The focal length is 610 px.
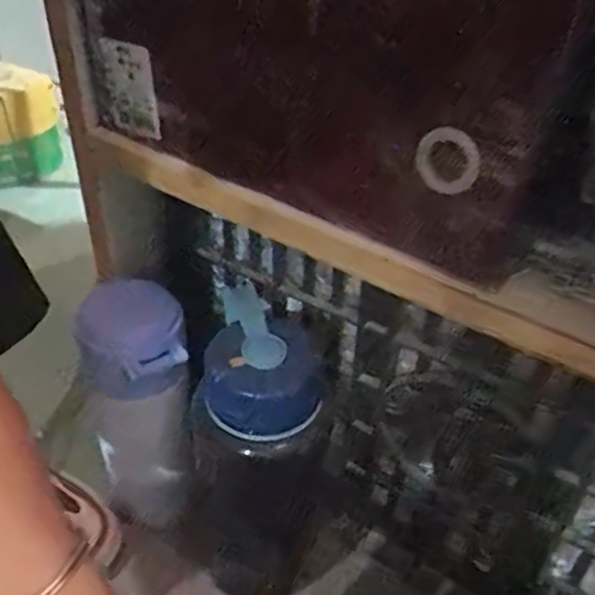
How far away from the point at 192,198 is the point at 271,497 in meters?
0.28

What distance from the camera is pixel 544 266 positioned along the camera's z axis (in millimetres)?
260

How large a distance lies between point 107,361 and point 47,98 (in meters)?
0.69

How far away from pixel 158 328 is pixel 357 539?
0.794 ft

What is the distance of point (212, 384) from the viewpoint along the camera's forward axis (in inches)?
13.59

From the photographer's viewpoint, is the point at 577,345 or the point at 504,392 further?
the point at 504,392

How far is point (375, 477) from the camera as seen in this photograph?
1.521ft

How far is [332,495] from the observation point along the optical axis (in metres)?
0.49

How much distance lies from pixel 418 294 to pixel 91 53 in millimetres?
228

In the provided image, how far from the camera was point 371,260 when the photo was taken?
28.4 cm

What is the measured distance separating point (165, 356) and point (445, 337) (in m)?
0.18

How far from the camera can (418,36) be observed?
237 mm

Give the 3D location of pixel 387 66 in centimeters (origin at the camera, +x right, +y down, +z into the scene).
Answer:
(4.0, -10.3, 27.3)

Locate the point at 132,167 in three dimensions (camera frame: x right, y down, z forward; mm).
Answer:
(-97, -76, 359)

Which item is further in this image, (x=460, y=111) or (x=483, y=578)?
(x=483, y=578)

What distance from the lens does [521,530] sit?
1.354 ft

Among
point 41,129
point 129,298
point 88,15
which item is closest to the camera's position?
point 88,15

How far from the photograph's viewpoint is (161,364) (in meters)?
0.39

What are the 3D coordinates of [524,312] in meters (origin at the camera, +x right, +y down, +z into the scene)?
(0.094, 0.006, 0.255)

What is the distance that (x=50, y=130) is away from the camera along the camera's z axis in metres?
0.96

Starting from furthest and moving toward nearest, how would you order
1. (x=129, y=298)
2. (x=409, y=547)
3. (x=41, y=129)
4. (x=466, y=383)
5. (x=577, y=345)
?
(x=41, y=129)
(x=409, y=547)
(x=129, y=298)
(x=466, y=383)
(x=577, y=345)

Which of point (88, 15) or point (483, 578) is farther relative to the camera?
point (483, 578)

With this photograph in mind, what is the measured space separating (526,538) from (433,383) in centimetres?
13.1
